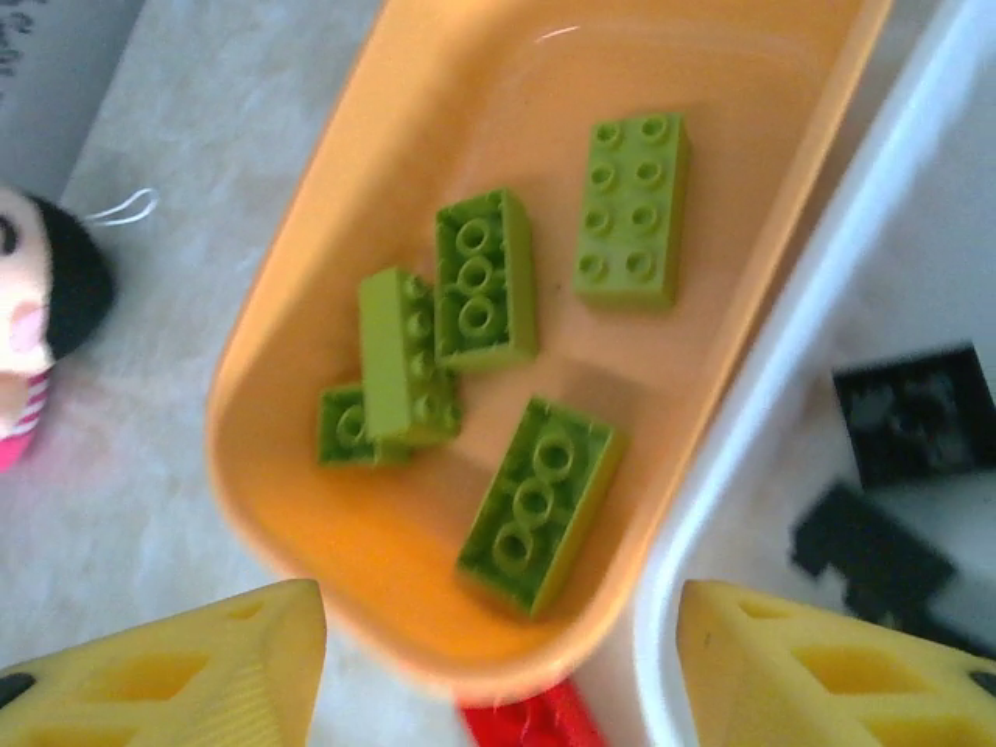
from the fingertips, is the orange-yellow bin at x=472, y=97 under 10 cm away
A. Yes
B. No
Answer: B. No
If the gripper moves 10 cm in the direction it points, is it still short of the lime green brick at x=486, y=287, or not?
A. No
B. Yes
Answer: B. Yes
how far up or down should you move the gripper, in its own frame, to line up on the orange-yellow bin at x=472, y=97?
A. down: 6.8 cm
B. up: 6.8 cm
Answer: B. up: 6.8 cm
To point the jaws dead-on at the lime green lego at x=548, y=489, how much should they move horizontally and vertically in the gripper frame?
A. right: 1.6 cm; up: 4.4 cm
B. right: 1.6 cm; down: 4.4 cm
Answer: B. right: 1.6 cm; down: 4.4 cm
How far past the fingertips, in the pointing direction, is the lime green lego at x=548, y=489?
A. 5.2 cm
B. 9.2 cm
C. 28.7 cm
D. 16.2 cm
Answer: B. 9.2 cm
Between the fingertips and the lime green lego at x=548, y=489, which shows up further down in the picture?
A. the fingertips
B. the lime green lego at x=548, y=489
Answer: A. the fingertips
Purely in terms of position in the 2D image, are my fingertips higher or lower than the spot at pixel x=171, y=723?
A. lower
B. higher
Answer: B. higher
